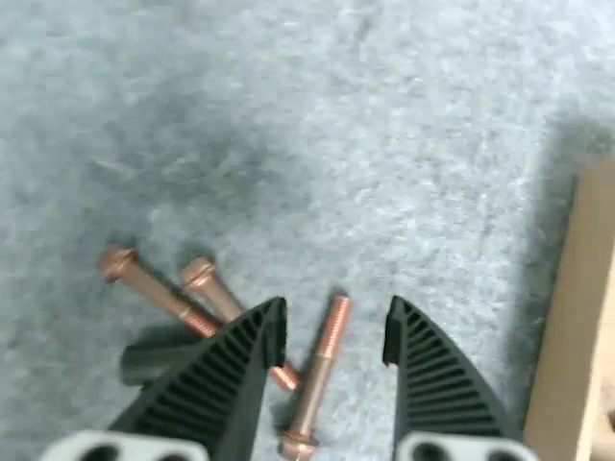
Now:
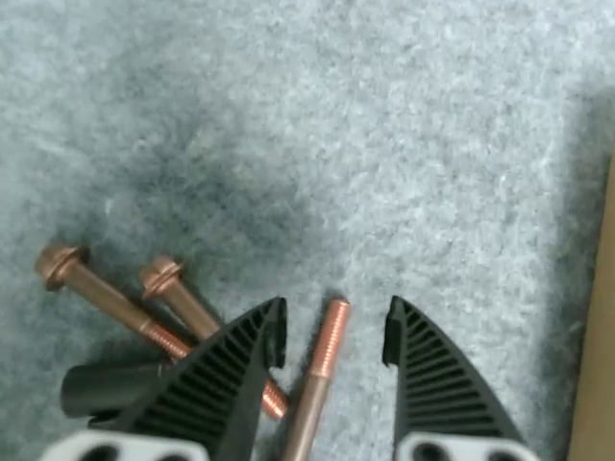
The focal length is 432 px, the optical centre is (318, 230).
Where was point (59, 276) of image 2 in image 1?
[117, 272]
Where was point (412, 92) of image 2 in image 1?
[411, 119]
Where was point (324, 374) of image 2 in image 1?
[328, 355]
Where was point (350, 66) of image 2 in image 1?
[358, 95]
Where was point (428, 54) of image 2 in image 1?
[426, 84]
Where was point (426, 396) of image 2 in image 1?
on the gripper
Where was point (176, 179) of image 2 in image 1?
[210, 191]
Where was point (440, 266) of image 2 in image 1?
[427, 269]
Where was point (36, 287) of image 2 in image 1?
[96, 281]
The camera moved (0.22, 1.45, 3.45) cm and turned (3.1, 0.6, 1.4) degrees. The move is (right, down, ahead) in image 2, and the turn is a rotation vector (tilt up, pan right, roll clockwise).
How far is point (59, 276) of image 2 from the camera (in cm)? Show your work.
In image 1: (117, 272)
Lens distortion: small
Corrected for the turn = (117, 272) rotated by (-3.1, -0.6, -1.4) degrees = (111, 301)
Disparity in x = 111 − 59 = 52 px
Pixels from centre = 111 − 318 = -207 px
Depth = (focal length × move right − pixels from centre × move ahead) / disparity = (432 × 0.22 − (-207) × 3.45) / 52 = (95.04 − (-714.15)) / 52 = 809.19 / 52 = 15.6 cm
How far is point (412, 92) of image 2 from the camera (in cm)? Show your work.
In image 1: (411, 119)
Lens distortion: small
Corrected for the turn = (411, 119) rotated by (-3.1, -0.6, -1.4) degrees = (403, 142)
Disparity in y = 142 − 92 = 50 px
Pixels from centre = 142 − 230 = -88 px
Depth = (focal length × move down − pixels from centre × move ahead) / disparity = (432 × 1.45 − (-88) × 3.45) / 50 = (626.4 − (-303.6)) / 50 = 930 / 50 = 18.6 cm
